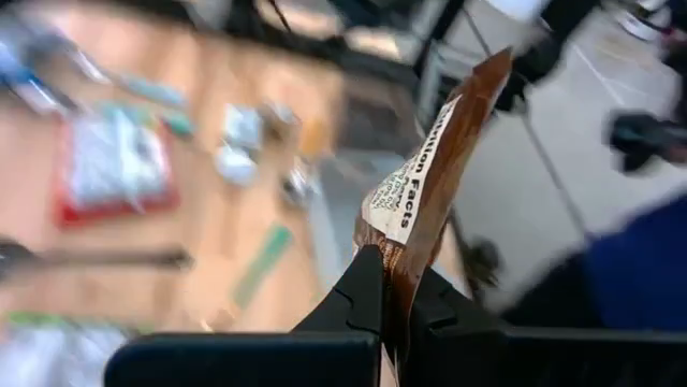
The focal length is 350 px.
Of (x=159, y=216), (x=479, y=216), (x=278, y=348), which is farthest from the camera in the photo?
(x=479, y=216)

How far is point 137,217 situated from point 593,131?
346.1 centimetres

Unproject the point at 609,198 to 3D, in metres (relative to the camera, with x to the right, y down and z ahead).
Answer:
(1.814, 0.011, 2.376)

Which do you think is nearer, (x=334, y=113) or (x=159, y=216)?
(x=159, y=216)

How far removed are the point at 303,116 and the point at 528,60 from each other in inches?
19.88

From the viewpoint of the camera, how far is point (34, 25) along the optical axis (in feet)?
1.424

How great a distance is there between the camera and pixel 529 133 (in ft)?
8.318

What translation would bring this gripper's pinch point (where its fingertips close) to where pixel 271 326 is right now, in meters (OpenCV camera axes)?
(-0.090, 0.117, 0.256)

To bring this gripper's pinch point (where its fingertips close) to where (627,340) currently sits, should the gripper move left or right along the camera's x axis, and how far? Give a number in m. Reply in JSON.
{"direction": "right", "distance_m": 0.018}

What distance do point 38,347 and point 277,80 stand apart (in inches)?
18.96

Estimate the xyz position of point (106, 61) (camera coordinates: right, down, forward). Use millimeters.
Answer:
(-347, -195, 498)

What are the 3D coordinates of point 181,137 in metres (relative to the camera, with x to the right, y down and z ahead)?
(-0.222, -0.081, 0.468)

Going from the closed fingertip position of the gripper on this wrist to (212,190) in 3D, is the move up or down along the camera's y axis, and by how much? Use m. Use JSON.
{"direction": "up", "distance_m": 0.027}

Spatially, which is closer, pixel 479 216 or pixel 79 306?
pixel 79 306

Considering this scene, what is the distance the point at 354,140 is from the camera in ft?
1.856

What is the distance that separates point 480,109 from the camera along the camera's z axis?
7.5 centimetres

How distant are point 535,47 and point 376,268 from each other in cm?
80.4

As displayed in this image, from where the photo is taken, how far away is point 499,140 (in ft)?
7.726

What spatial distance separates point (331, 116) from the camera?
0.598m

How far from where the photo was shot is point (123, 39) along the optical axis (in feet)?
1.760

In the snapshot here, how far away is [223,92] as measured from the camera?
54.3cm

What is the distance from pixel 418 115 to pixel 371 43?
0.216m

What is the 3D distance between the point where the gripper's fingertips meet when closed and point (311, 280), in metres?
0.315

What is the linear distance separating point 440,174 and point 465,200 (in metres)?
1.896

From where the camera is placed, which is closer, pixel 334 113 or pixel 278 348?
pixel 278 348

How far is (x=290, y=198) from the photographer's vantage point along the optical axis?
1.539ft

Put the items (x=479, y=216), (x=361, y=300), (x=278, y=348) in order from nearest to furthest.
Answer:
(x=278, y=348) → (x=361, y=300) → (x=479, y=216)
